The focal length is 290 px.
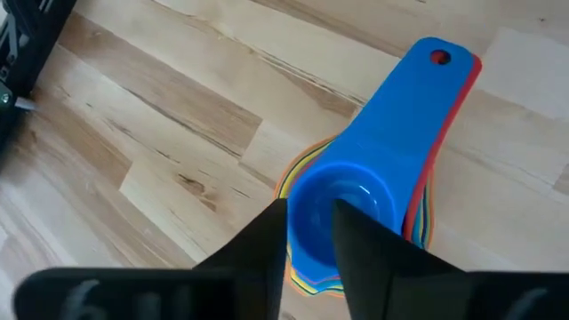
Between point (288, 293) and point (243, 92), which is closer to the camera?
point (288, 293)

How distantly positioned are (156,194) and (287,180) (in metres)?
0.165

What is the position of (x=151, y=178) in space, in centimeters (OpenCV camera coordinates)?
(-12.8, 1.5, 27.3)

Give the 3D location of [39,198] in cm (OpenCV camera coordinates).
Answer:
(-28.2, 4.1, 32.6)

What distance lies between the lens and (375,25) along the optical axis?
0.218 meters

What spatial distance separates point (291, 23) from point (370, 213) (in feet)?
0.588

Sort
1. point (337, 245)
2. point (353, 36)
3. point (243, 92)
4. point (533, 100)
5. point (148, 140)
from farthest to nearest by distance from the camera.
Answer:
1. point (148, 140)
2. point (243, 92)
3. point (353, 36)
4. point (533, 100)
5. point (337, 245)

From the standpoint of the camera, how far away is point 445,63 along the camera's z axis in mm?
139

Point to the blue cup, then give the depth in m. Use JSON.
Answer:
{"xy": [352, 190], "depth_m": 0.146}

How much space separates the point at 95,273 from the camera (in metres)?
0.035

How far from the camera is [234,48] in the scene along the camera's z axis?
0.260m

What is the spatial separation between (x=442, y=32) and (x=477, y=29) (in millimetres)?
21

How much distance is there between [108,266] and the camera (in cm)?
27.6

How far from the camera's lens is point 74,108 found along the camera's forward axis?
12.88 inches

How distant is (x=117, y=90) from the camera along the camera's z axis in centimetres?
30.6

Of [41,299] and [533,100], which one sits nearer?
[41,299]

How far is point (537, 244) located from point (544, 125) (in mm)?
71

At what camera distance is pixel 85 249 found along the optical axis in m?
0.290
